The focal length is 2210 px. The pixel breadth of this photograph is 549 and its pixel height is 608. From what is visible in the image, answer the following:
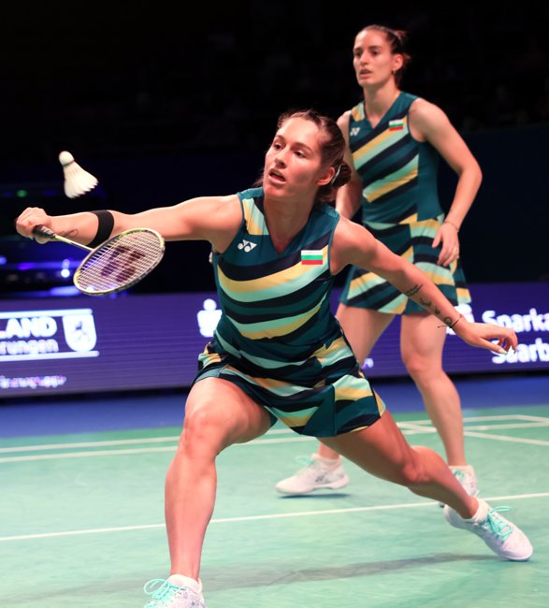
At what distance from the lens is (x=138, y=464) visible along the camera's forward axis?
1148 cm

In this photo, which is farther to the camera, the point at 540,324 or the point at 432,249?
the point at 540,324

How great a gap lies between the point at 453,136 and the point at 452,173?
41.7 feet

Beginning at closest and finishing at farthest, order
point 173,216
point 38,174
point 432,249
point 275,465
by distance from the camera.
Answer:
point 173,216 < point 432,249 < point 275,465 < point 38,174

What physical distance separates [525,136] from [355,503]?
462 inches

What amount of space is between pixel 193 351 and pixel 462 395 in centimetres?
203

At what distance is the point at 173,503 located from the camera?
589 centimetres

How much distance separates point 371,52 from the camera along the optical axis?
9.35 metres

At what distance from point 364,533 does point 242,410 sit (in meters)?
2.02

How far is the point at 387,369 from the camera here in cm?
1695

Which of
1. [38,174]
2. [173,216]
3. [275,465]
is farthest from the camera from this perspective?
[38,174]

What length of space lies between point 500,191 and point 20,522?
12.9 meters

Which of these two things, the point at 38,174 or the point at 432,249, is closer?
the point at 432,249

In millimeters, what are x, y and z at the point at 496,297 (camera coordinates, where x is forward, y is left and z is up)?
(17156, -1721, 47)

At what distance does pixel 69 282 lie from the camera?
21031mm

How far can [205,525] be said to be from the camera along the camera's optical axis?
19.3 ft

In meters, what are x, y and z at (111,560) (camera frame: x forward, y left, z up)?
(7.65, 0.56, -0.89)

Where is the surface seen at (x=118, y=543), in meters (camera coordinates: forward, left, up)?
(8.12, 0.57, -0.88)

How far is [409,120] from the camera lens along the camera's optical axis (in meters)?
9.34

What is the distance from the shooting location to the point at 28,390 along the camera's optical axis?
15984 mm

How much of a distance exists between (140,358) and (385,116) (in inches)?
285

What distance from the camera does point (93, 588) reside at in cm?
695

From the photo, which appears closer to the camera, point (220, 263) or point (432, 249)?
point (220, 263)
